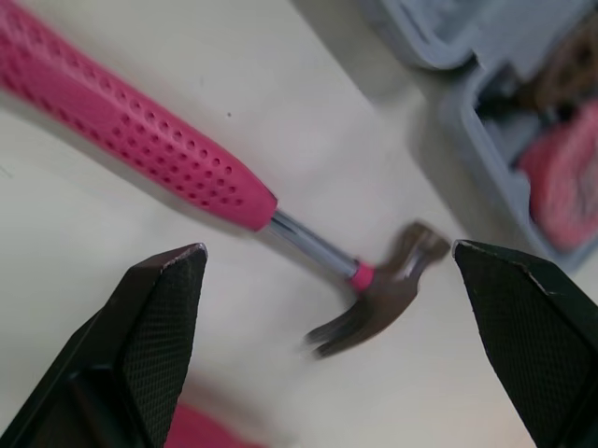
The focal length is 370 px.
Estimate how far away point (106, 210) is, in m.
0.118
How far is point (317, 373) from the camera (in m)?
0.163
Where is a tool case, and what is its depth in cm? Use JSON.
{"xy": [505, 37], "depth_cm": 12.7}
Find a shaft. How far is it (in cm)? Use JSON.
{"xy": [319, 249], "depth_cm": 14.2}
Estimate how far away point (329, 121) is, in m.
0.131
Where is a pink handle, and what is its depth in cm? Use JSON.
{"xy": [44, 70], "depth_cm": 9.3}
